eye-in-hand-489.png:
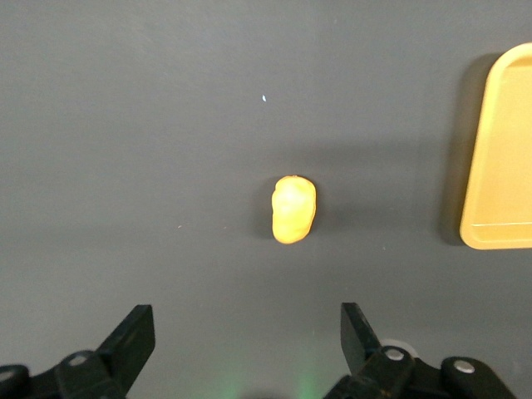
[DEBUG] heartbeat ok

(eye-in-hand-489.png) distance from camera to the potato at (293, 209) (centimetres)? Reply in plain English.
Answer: The camera's distance to the potato at (293, 209) comes out to 40.7 cm.
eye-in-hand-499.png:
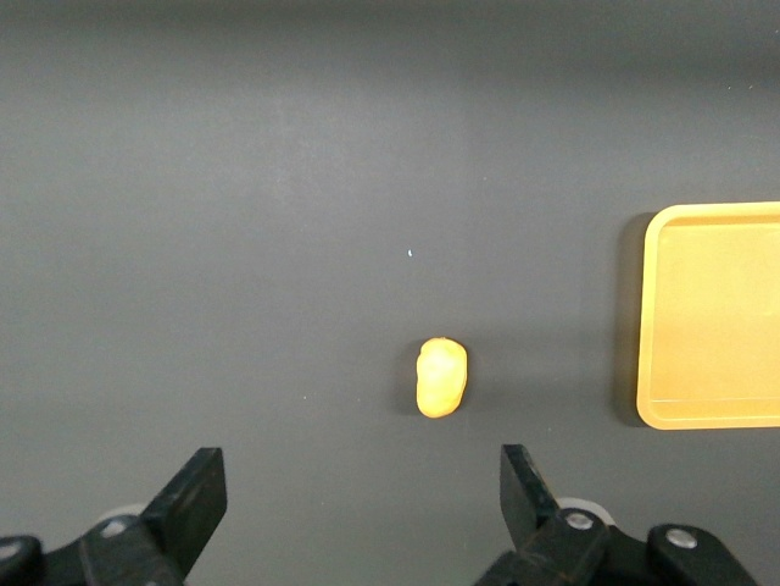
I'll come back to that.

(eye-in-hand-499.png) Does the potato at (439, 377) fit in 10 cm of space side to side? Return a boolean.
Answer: true
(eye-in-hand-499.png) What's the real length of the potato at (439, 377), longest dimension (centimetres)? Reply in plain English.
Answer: The actual length of the potato at (439, 377) is close to 9.1 cm.
